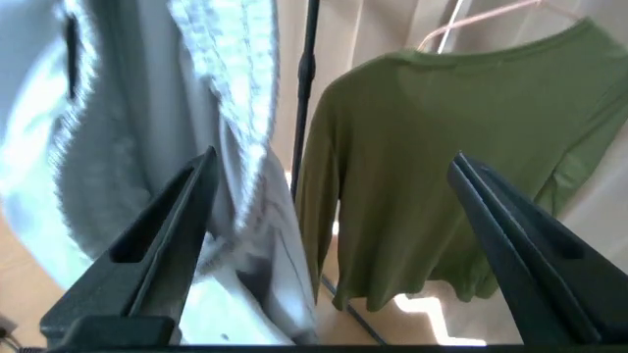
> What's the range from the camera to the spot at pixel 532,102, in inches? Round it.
16 inches.
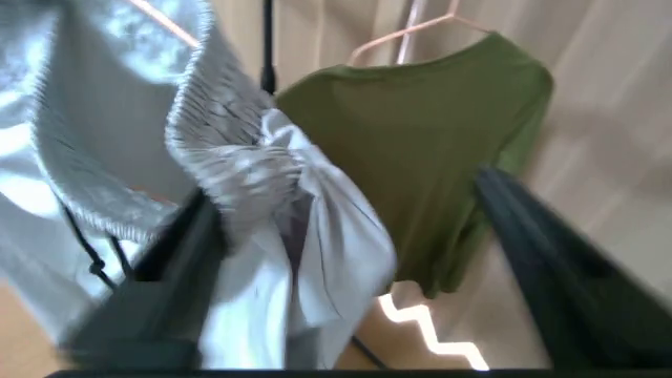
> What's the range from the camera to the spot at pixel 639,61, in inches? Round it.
17 inches.
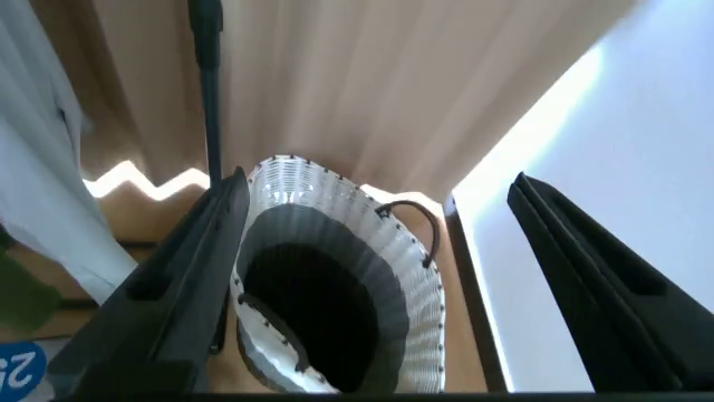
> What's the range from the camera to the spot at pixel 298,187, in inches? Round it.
30 inches.
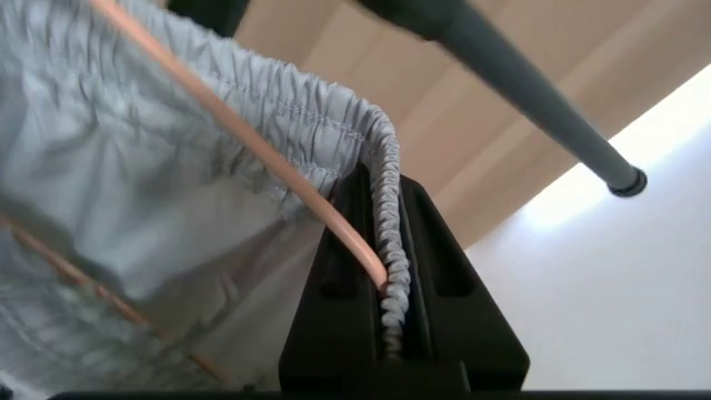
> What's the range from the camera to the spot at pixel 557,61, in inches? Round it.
21 inches.
